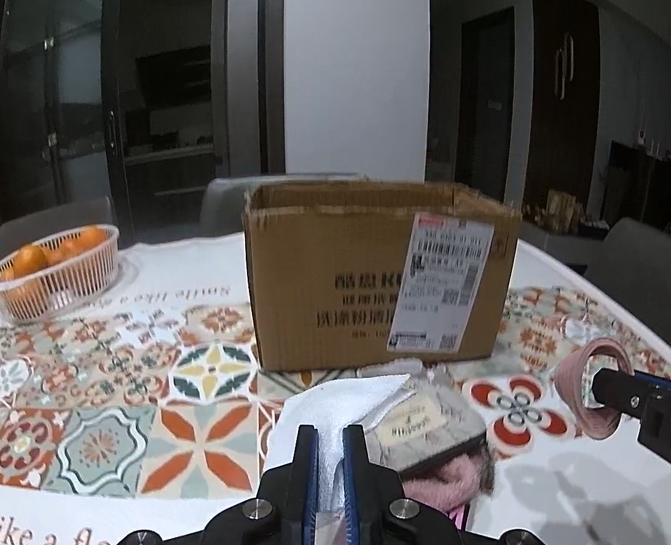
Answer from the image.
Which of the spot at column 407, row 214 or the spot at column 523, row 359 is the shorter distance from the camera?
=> the spot at column 407, row 214
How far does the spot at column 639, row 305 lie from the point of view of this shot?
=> about 0.496 meters
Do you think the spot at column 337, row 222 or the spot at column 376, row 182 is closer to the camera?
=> the spot at column 337, row 222
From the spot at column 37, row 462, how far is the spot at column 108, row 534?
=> about 0.113 meters
